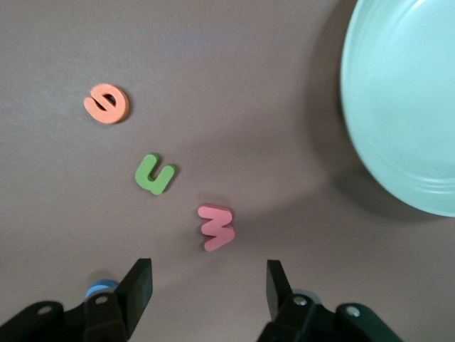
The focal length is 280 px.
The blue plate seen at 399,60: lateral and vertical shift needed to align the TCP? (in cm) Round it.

right by 13 cm / up by 13 cm

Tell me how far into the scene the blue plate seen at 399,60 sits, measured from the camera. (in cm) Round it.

18 cm

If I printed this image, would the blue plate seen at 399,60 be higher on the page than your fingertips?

yes

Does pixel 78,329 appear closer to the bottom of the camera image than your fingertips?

yes

